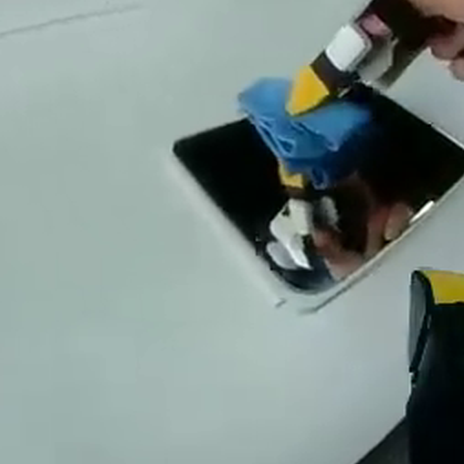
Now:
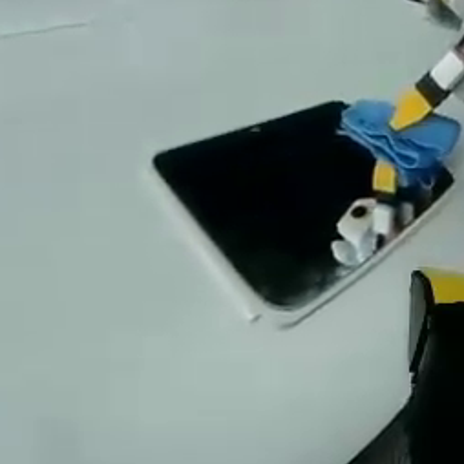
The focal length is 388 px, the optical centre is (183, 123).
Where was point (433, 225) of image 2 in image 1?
[456, 206]
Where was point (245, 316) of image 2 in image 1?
[270, 301]
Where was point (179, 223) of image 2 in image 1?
[200, 210]
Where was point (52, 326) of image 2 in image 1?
[74, 316]
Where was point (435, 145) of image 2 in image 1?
moved
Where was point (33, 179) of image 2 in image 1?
[53, 171]
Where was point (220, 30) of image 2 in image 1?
[235, 16]
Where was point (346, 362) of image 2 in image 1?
[368, 347]
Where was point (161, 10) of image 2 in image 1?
out of view
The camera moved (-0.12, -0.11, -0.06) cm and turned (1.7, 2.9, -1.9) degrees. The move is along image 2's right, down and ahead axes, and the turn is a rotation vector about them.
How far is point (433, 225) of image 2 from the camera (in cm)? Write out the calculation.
In image 1: (456, 206)
Lens distortion: too large to triangulate
Depth ~ 25.9 cm
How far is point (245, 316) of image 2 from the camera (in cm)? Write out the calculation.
In image 1: (270, 301)
Lens distortion: too large to triangulate
Depth ~ 20.2 cm
